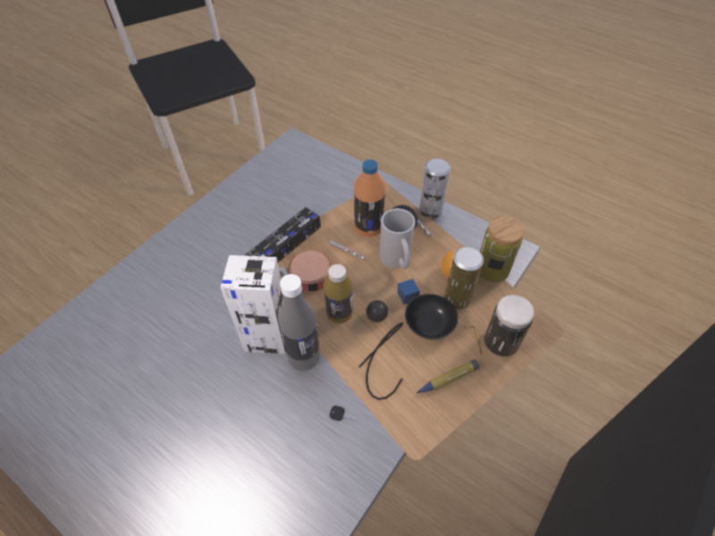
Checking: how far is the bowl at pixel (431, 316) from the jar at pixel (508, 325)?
0.17 metres
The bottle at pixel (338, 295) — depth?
0.90 metres
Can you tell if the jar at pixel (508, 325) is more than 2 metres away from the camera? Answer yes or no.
no
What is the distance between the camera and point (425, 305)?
0.99 metres
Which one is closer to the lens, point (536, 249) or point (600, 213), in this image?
point (536, 249)
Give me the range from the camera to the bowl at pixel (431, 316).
0.98 metres
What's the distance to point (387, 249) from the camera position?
1.02 metres
